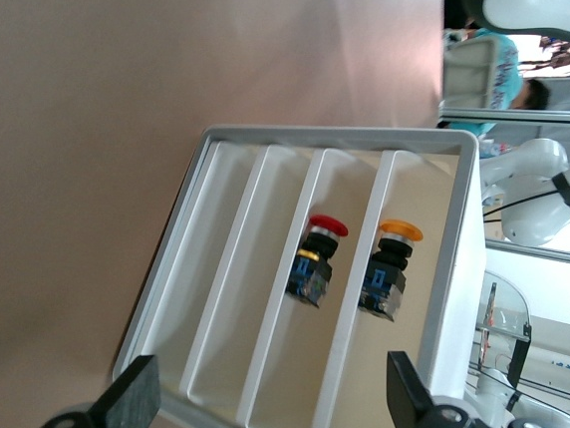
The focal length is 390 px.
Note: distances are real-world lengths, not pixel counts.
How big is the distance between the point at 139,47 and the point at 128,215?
0.157m

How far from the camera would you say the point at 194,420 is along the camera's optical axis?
0.328 m

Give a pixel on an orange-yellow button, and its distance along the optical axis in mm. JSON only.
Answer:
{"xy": [387, 272], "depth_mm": 304}

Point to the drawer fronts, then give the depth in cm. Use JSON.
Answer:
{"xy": [270, 400], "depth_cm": 31.5}

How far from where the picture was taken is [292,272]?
1.102 ft

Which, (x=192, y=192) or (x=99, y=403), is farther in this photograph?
(x=192, y=192)

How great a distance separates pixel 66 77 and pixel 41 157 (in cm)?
6.6

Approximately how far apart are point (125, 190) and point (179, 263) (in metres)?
0.094

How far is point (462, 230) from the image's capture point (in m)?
0.280

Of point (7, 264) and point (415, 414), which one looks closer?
point (415, 414)

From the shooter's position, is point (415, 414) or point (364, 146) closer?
point (415, 414)

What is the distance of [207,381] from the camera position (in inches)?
14.04

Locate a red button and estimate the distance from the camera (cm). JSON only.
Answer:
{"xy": [315, 262], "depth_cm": 33.2}

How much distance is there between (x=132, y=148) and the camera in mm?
369

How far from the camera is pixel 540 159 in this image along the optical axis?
760 millimetres

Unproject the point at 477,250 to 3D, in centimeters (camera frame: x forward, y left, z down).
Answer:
(36.6, -18.7, 3.6)

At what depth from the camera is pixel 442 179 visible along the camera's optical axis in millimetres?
325

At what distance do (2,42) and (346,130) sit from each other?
0.870 ft

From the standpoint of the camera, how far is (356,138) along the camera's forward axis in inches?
13.56

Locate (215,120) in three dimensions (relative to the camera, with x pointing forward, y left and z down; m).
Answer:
(0.456, 0.081, -0.110)
